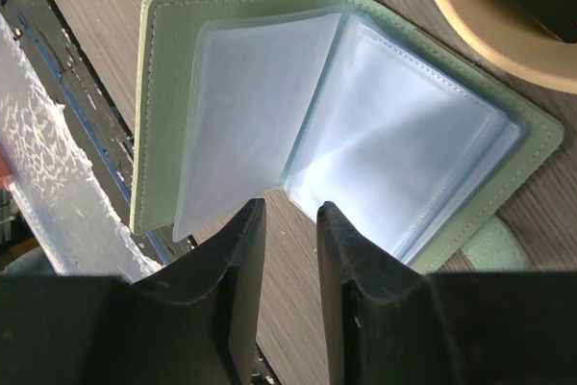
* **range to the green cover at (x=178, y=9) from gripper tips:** 7.7 cm
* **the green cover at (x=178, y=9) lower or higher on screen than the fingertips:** higher
